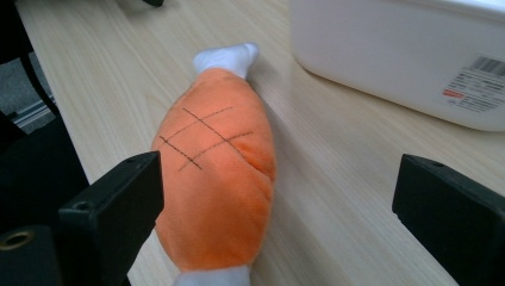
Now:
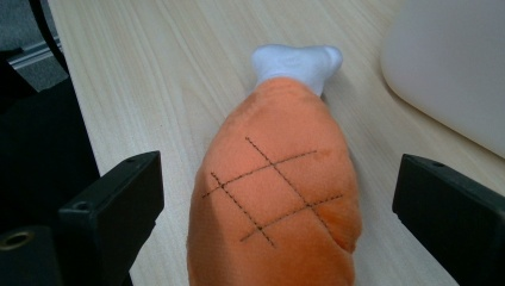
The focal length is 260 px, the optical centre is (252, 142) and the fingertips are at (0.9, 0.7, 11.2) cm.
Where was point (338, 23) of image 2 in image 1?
[263, 29]
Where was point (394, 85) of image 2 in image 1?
[307, 65]
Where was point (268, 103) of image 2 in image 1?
[199, 84]
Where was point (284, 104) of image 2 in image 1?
[210, 82]
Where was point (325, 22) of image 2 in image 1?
[253, 30]
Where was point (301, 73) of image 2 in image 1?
[226, 62]
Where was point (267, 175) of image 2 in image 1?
[196, 127]
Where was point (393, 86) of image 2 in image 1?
[306, 66]
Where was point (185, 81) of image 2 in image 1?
[147, 91]
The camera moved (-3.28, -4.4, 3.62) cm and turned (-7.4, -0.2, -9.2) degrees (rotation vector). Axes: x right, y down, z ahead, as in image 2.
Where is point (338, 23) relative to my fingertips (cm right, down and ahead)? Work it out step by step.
Same point in image 1: (263, 29)
Lens distortion: small
Without the rotation = (263, 29) rotated by (7.4, 0.2, 9.2) degrees = (287, -10)
Disparity in x = 287 - 338 = -51 px
Pixels from centre = 287 - 252 = 35 px
Depth = (focal length * move right - pixels from centre * move ahead) / disparity = (260 * (-3.28) - 35 * 3.62) / (-51) = (-852.8 - 126.7) / (-51) = -979.5 / (-51) = 19.2 cm
Right of the camera: about 6.5 cm
Down from the camera: about -8.9 cm
From the fingertips = (right, down, depth) - fingertips = (6.5, -8.9, 19.2) - (0.9, 0.7, 11.2) = (5.6, -9.6, 8.0) cm
Between the fingers? no
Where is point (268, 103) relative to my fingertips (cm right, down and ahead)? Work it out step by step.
Same point in image 1: (199, 84)
Lens distortion: small
Without the rotation = (199, 84) rotated by (7.4, 0.2, 9.2) degrees = (211, 40)
Disparity in y = 40 - 103 = -63 px
Pixels from centre = 40 - 142 = -102 px
Depth = (focal length * move down - pixels from centre * move ahead) / disparity = (260 * (-4.4) - (-102) * 3.62) / (-63) = (-1144 - (-369.24)) / (-63) = -774.76 / (-63) = 12.3 cm
Right of the camera = (x - centre x) * depth / focal length = (268 - 252) * 12.3 / 260 = 0.8 cm
Down from the camera = (y - centre y) * depth / focal length = (103 - 142) * 12.3 / 260 = -1.8 cm
From the fingertips = (right, down, depth) - fingertips = (0.8, -1.8, 12.3) - (0.9, 0.7, 11.2) = (-0.1, -2.5, 1.1) cm
Between the fingers? no
